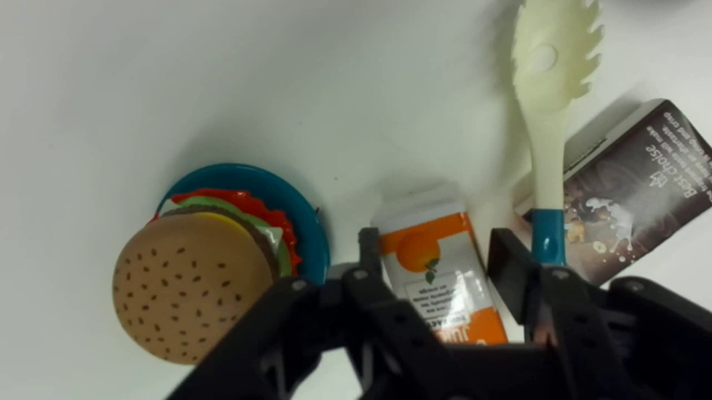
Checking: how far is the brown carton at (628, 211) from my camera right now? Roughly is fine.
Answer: about 17 cm
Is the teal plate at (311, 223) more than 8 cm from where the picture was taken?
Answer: yep
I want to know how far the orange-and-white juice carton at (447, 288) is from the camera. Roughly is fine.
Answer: about 18 cm
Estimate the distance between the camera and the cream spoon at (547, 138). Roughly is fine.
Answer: about 18 cm
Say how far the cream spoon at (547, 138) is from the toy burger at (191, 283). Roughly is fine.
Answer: about 16 cm
